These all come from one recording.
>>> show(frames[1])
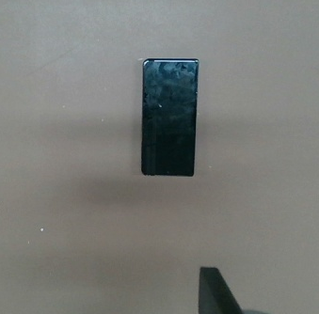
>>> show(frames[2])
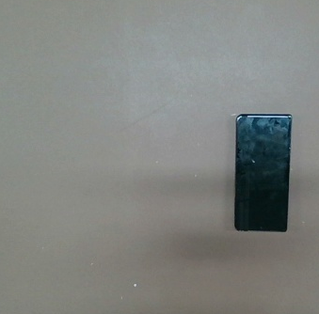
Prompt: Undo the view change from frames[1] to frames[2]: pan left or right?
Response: Right.

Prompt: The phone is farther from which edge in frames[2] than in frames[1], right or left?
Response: Left.

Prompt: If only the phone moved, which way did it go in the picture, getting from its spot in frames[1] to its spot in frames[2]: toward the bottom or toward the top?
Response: Toward the bottom.

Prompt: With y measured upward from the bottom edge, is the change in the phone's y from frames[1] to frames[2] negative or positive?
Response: Negative.

